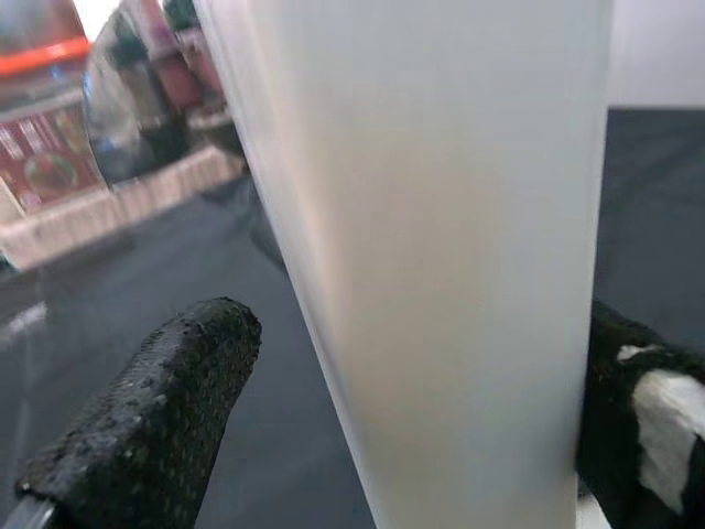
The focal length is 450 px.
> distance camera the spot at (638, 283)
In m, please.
0.253 m.
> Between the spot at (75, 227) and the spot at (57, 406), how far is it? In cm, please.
74.5 cm.
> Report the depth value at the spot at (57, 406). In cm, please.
30.3 cm.
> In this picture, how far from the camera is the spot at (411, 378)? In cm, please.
6.8 cm.
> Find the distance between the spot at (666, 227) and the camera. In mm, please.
291 mm.
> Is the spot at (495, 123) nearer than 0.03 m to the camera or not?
No.
